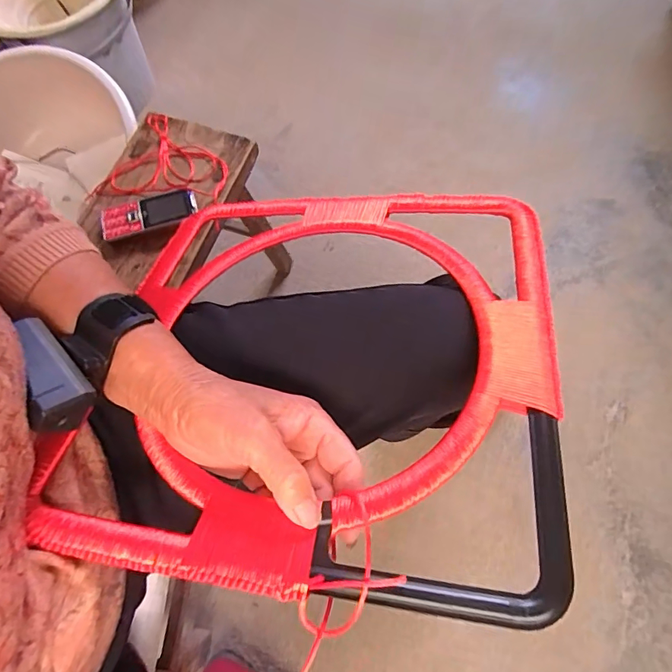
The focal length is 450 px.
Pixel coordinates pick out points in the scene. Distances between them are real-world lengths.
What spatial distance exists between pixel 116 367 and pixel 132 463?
0.284 ft

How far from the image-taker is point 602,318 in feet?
2.958

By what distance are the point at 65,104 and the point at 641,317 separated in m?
1.183

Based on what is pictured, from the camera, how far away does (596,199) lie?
1.012 m

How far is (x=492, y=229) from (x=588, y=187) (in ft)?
0.755

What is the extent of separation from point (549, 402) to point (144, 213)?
1.805 ft

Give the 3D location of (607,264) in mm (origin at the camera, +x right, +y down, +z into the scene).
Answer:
(584, -155, 965)

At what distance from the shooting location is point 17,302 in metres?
0.293

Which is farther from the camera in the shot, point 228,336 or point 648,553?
point 648,553

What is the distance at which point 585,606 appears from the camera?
2.377ft

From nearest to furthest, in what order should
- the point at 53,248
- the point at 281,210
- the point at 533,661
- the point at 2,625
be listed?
the point at 2,625 < the point at 53,248 < the point at 281,210 < the point at 533,661

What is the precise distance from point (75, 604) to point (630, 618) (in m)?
0.814

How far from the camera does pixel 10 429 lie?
23.1 cm

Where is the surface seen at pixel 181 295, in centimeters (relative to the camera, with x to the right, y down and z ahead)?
(-13.1, -3.5, 38.0)

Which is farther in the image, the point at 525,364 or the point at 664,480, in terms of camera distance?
the point at 664,480

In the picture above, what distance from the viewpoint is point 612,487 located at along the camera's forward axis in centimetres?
77.9

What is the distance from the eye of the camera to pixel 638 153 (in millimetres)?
1082

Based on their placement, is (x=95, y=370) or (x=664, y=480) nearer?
(x=95, y=370)

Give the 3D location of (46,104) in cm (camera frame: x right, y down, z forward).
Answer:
(-53.3, -42.7, 82.5)

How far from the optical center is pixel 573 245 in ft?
3.277

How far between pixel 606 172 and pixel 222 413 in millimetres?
1118

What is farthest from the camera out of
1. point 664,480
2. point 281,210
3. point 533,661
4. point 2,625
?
point 664,480

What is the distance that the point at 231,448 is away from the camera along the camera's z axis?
0.247m
